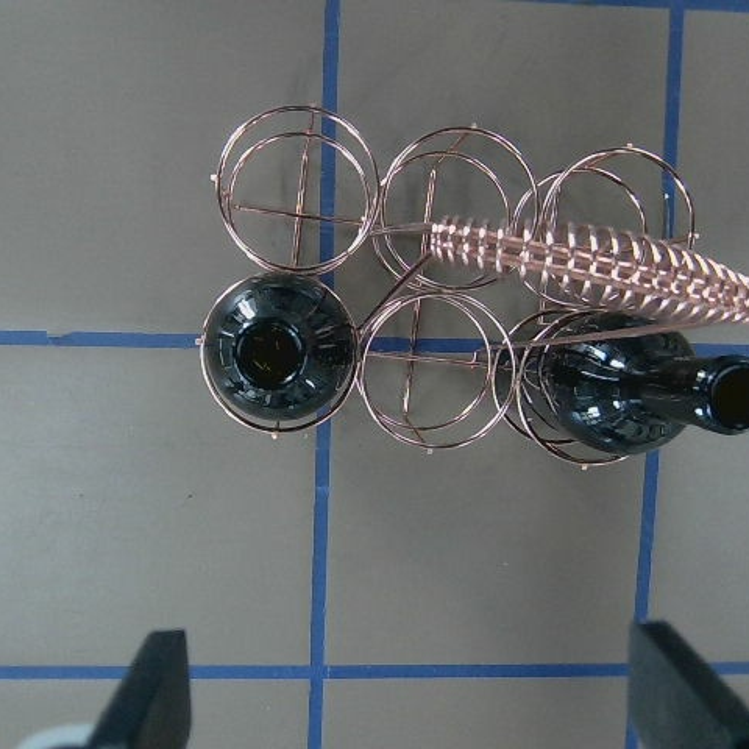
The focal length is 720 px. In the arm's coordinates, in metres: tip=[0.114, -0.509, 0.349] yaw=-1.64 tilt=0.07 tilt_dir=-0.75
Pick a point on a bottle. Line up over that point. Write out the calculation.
Bottle: at (621, 397)
Going straight down, the gripper lands at: (347, 436)
Error right in the image ≈ 0.119 m
Error up in the image ≈ 0.040 m
Image right, in the arm's axes = (cos(yaw), sin(yaw)) = (cos(-1.64), sin(-1.64)) = (-0.069, -0.998)
Image up, in the arm's axes = (-sin(yaw), cos(yaw)) = (0.998, -0.069)
Move = error right × image right + error up × image up = 0.119 × (-0.069, -0.998) + 0.040 × (0.998, -0.069) = (0.032, -0.122) m
Target = tip + move = (0.114, -0.509) + (0.032, -0.122) = (0.146, -0.631) m
Distance to move = √(0.032² + (-0.122)²) = 0.126 m
Lined up before the move (within 0.02 m)? 0.126 ≥ 0.02, so no
